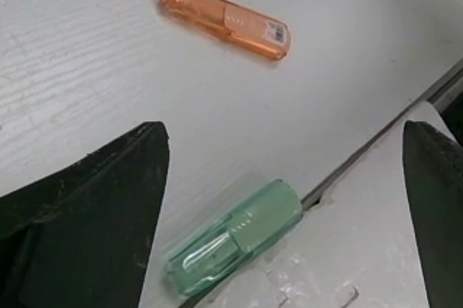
- Would the robot find the green USB stick at (232, 243) narrow enough for its fingers, which open to 40 millimetres?
- yes
- To place the orange USB stick at (224, 22) at the green USB stick at (232, 243), would a person move it down or up in the picture?
- down
